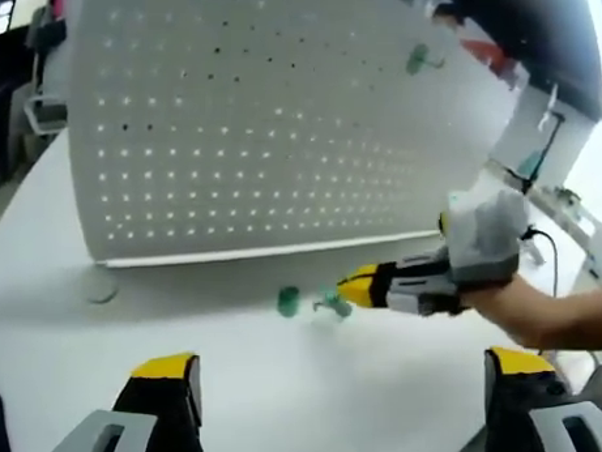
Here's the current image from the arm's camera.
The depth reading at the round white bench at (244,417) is 21.2 cm.
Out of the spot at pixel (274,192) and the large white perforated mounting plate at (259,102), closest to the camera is the large white perforated mounting plate at (259,102).
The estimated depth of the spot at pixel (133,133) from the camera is 22.0 cm.
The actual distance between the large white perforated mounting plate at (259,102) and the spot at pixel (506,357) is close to 27.9 cm.
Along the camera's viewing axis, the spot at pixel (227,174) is 29.6 cm out.
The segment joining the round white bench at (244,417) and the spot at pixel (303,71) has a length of 34.0 cm.
